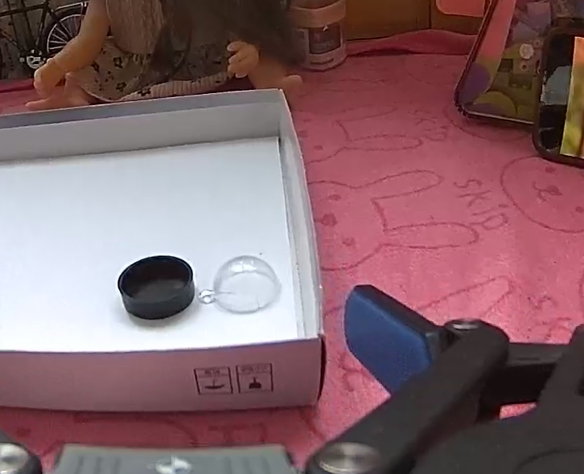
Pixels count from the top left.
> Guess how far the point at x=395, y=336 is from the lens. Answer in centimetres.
The camera is 11.6cm from the point at x=395, y=336.
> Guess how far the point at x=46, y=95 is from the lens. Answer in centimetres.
The camera is 41.3cm from the point at x=46, y=95.
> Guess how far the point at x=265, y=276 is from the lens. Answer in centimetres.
The camera is 27.5cm from the point at x=265, y=276.
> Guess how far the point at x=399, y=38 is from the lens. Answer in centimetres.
The camera is 51.4cm from the point at x=399, y=38.
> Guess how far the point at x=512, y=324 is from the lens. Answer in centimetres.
The camera is 24.0cm from the point at x=512, y=324.
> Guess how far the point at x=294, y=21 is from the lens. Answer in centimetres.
The camera is 45.8cm from the point at x=294, y=21.
